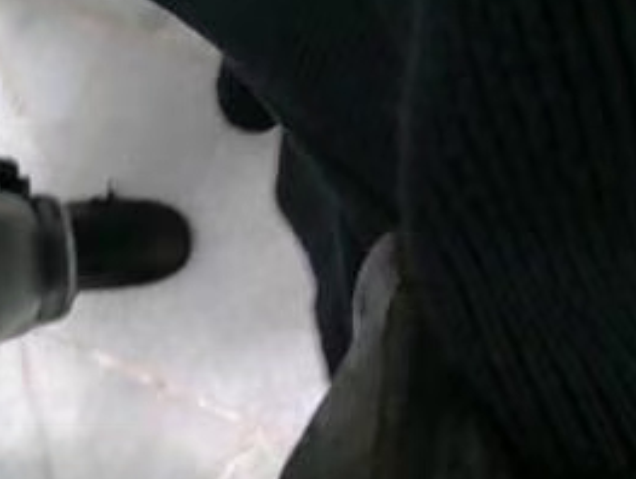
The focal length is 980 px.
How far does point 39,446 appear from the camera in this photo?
796 millimetres

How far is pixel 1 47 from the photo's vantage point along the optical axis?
796 millimetres

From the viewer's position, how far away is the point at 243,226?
2.595 ft

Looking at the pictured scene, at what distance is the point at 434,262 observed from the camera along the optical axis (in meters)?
0.06

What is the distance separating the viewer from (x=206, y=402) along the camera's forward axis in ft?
2.60

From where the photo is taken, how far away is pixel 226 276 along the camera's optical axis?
0.79m

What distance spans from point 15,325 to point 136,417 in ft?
1.22

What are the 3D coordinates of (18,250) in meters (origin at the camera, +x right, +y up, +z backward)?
(-0.123, -0.004, -0.426)

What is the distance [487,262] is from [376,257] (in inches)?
0.74

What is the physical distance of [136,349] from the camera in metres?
0.79

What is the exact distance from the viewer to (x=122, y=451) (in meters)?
0.80

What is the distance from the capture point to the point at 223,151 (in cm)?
79.0

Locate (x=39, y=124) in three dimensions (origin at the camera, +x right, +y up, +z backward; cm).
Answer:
(-21.5, 9.2, -79.5)

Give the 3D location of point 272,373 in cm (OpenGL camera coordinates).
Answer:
(-3.5, -10.5, -79.2)
